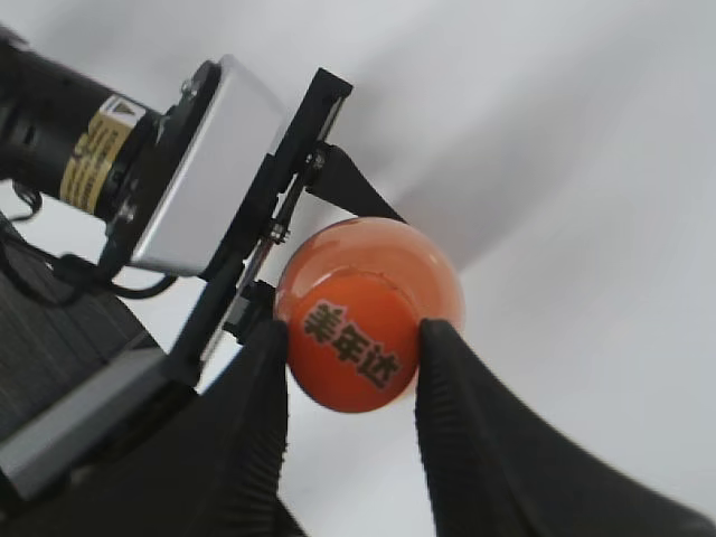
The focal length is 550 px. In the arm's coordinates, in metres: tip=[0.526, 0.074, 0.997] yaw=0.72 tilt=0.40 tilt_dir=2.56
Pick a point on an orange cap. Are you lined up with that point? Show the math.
Orange cap: at (352, 348)
Where the gripper would land: (355, 363)
Error right in the image ≈ 0.000 m
Error up in the image ≈ 0.006 m
Image right, in the arm's axes = (cos(yaw), sin(yaw)) = (cos(0.72), sin(0.72)) = (0.752, 0.659)
Image up, in the arm's axes = (-sin(yaw), cos(yaw)) = (-0.659, 0.752)
Move = error right · image right + error up · image up = 0.000 · (0.752, 0.659) + 0.006 · (-0.659, 0.752) = (-0.004, 0.005) m
New position = tip + move = (0.526, 0.074) + (-0.004, 0.005) = (0.522, 0.079) m
Distance to move = √((-0.004)² + 0.005²) = 0.006 m
Lined up (within 0.02 m)? 0.006 < 0.02, so yes
